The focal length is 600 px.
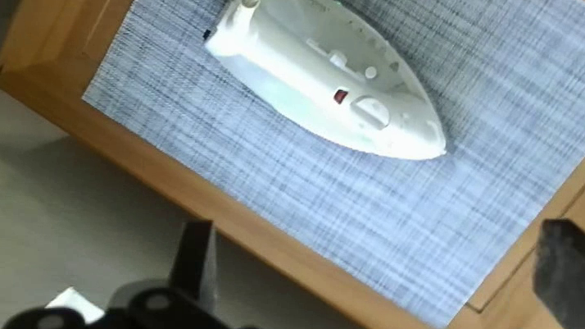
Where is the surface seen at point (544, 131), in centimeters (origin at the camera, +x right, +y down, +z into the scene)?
(23.4, -3.0, 57.2)

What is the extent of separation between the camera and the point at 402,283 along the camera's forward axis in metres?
0.620

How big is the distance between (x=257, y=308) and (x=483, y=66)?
0.339 meters

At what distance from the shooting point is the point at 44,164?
68.2 centimetres

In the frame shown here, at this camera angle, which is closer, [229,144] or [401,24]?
[401,24]

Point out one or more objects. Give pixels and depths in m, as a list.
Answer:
- handle [285, 57]: 0.457 m

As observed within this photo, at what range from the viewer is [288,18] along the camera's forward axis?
20.33 inches

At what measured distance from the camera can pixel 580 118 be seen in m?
0.565

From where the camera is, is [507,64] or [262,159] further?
[262,159]

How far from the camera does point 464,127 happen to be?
0.579 m

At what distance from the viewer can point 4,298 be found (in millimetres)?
505

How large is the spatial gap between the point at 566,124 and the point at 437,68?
0.128m

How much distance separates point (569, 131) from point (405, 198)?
0.161 meters

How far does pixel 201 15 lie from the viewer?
58.7 centimetres

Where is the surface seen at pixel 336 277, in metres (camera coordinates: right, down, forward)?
(0.045, 0.118, 0.628)

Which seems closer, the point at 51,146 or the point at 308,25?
the point at 308,25

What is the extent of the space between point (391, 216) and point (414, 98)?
0.438ft

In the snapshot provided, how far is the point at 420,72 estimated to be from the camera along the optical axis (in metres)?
0.571
